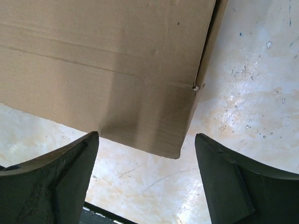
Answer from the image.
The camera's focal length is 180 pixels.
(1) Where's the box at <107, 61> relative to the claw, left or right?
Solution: left
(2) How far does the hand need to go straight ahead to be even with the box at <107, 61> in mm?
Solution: 29
